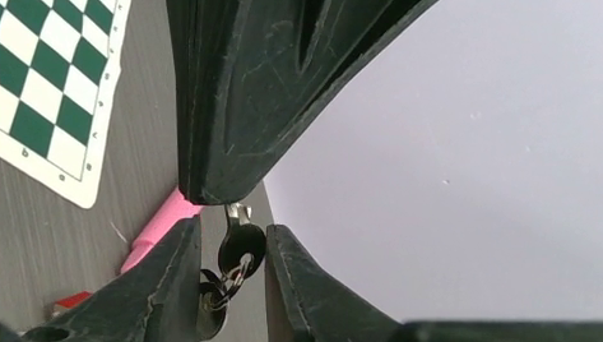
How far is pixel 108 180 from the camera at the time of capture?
1.575 feet

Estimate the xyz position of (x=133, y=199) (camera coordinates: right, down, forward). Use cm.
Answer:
(-15.8, 2.7, 50.4)

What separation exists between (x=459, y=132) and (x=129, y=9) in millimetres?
430

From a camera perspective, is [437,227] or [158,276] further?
[437,227]

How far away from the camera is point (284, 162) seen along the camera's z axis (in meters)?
0.802

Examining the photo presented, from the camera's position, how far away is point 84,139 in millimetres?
467

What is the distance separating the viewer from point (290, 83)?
123 millimetres

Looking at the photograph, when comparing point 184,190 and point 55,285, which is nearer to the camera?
point 184,190

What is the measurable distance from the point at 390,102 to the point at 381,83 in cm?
3.0

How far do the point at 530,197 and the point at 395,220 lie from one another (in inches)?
6.32

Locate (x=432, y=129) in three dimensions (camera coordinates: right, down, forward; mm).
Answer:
(166, -54, 733)

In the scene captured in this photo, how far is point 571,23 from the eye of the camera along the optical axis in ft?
2.254

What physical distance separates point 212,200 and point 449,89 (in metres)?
0.655

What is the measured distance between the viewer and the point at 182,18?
11.6 cm

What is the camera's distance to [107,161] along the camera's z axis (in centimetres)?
48.6

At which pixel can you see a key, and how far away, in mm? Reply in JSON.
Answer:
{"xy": [241, 245], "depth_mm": 136}

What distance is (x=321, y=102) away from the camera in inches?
5.09
